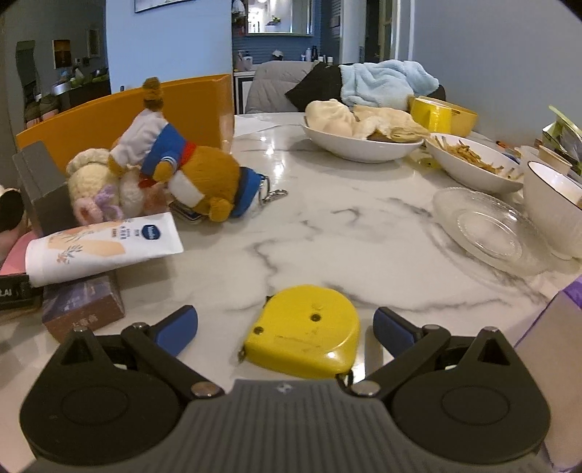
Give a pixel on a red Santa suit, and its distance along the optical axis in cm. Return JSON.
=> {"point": null, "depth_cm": null}
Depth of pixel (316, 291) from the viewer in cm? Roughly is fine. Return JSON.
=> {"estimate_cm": 15}
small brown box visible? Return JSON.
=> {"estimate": true}
